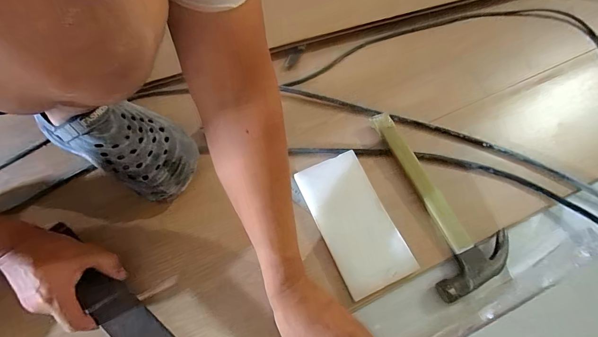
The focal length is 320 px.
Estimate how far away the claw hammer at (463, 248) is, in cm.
48.8
